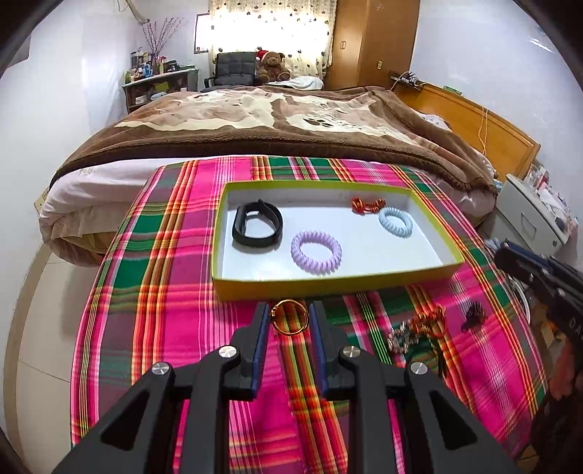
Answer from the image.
Query: I need the actual distance from the point at (x=431, y=121) to the point at (x=119, y=272), not the on-screen one. (Unit: cm)
Result: 169.1
Query: I need the actual distance from the point at (x=333, y=426) to the point at (x=258, y=313), not the on-screen one. (Unit: cm)
Result: 11.1
Query: I need the actual distance from the point at (x=387, y=119) to the point at (x=306, y=316), not the on-screen one. (Unit: cm)
Result: 144.3
Query: i need the depth for the point at (x=440, y=306)
(Unit: cm)
Result: 19.1
Query: How far into the scene is the point at (x=258, y=313), counting from the camera, in cm?
Result: 10.9
